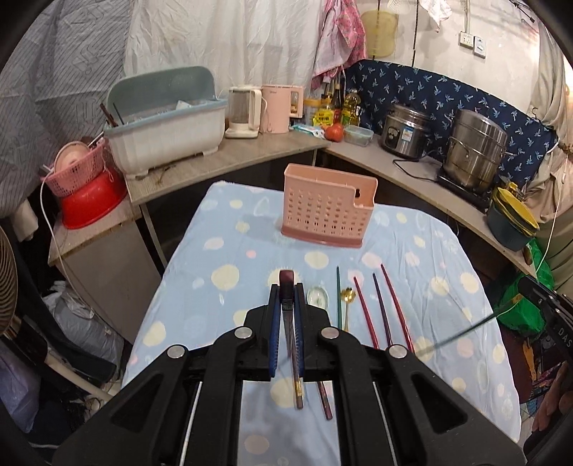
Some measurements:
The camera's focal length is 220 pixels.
Sorting detections by x ascending, would the blue spotted cloth seen at [383, 84] come before or after an object sitting exactly at the image centre?
[A] before
[B] after
=> B
If someone blew on the blue spotted cloth seen at [383, 84] from the side facing away from the middle of the photo, which way would it drift in the image, right or left?
[A] right
[B] left
=> B
Measured horizontally, which side edge of the photo is a longer distance from the steel pot seen at [404, 133]: right or left?
[A] left
[B] right
=> A
